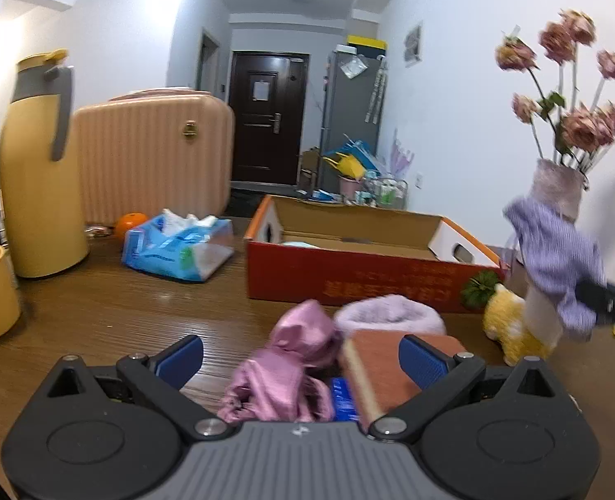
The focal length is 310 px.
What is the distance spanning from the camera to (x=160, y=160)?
17.31 inches

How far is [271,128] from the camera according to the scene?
4.460m

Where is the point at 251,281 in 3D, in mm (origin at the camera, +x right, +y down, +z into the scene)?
(-61, 35, 335)

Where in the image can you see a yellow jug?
(36, 167)

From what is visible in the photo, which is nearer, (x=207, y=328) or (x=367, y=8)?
(x=207, y=328)

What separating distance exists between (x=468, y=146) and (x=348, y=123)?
177.8 cm

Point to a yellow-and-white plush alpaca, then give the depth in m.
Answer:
(513,329), 0.257 m

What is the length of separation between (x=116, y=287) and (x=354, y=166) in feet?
8.061

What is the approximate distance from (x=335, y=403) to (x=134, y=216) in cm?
40.1

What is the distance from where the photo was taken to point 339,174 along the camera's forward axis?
286.0 centimetres

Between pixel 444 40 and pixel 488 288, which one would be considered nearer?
pixel 488 288

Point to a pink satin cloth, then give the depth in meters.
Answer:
[290, 369], 0.184 meters

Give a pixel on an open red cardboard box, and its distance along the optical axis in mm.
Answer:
[369, 267], 327 mm

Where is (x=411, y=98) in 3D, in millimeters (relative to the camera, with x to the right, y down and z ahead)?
(766, -1120, 1974)

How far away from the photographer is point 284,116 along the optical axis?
4389 millimetres

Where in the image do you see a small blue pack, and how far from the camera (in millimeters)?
(342, 403), 187 millimeters

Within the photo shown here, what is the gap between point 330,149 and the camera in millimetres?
2921

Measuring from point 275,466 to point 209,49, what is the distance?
14.303 feet

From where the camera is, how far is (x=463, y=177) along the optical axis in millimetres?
1305

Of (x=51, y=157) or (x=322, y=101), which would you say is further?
(x=322, y=101)

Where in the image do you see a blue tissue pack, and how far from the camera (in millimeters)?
[178, 246], 362 millimeters

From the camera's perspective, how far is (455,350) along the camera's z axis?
0.205 m

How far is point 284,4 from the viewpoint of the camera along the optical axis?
3.160 meters
